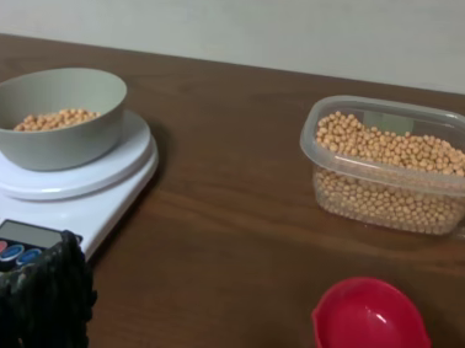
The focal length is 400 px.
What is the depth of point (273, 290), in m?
0.286
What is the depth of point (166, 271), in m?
0.295
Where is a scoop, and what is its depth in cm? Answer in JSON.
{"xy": [367, 316], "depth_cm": 25.4}
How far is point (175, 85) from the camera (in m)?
0.565
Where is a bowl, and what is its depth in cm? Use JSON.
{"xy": [44, 91], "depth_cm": 38.2}
